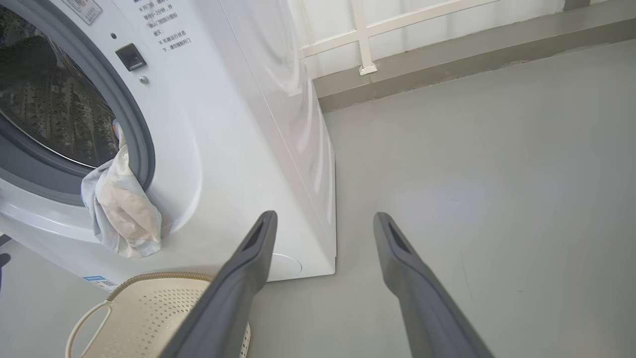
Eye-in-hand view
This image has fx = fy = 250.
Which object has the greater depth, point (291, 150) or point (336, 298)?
I think point (336, 298).

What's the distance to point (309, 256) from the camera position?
Around 413 mm.

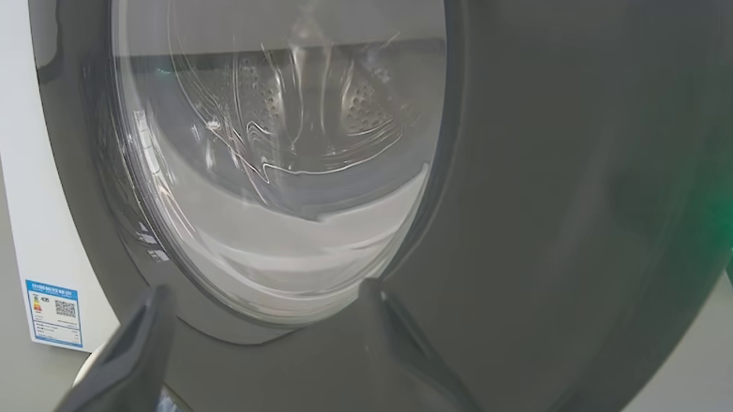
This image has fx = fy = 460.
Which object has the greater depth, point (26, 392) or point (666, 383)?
I think point (666, 383).

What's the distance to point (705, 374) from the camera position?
Around 937 mm.

